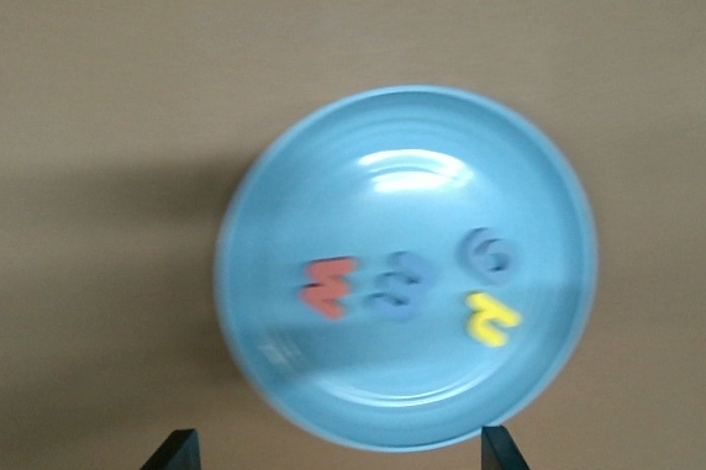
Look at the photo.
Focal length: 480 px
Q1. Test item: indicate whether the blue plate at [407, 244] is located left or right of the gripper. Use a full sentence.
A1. The blue plate at [407, 244] is positioned to the gripper's right.

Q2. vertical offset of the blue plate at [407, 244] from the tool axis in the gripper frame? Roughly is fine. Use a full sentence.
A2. For the arm to point straight at the blue plate at [407, 244], its up/down shift in the gripper's frame is 6 centimeters up.

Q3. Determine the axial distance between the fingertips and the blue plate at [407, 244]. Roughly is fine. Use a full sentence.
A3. The blue plate at [407, 244] lies ahead of the gripper tips, along the gripper axis, by 11 centimeters.

